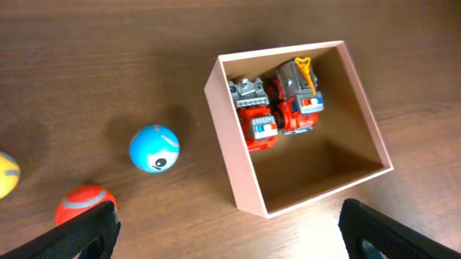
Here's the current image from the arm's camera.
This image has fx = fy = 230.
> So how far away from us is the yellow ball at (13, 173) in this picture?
9.7 in
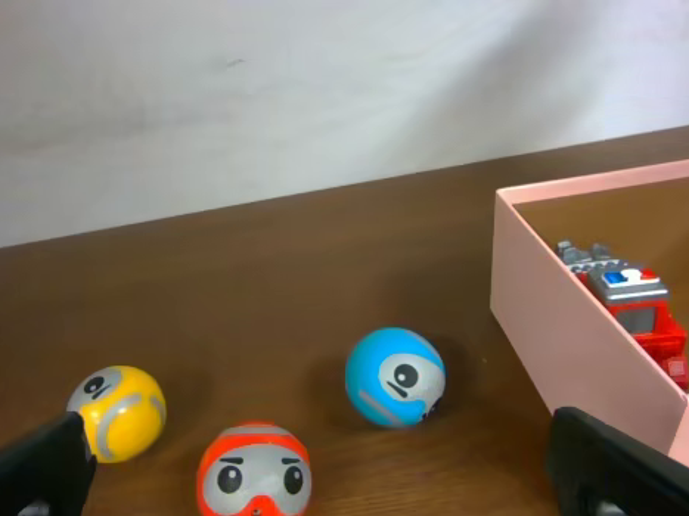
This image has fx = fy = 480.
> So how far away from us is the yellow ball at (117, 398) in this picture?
10.9 in
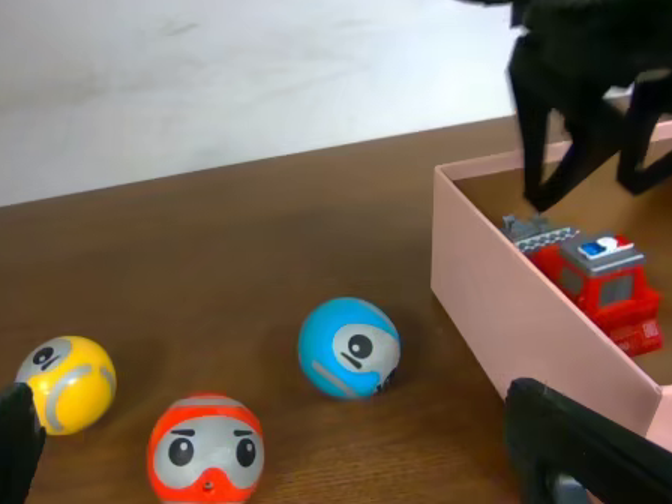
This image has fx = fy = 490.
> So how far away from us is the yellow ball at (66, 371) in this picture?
10.9 in
